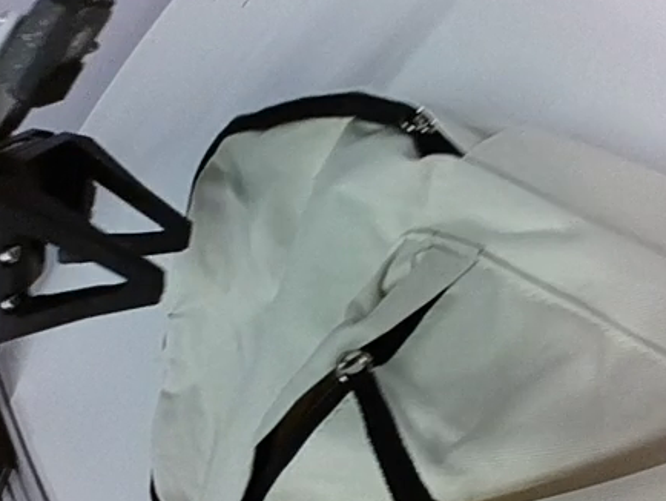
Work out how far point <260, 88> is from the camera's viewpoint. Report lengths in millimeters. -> 438 mm
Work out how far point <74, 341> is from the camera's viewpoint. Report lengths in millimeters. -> 472 mm
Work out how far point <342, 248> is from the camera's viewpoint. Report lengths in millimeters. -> 217 mm
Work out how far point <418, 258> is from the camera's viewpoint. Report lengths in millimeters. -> 189 mm
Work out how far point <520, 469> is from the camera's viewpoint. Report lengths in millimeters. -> 141 mm
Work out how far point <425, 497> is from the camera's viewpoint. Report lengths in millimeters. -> 137 mm
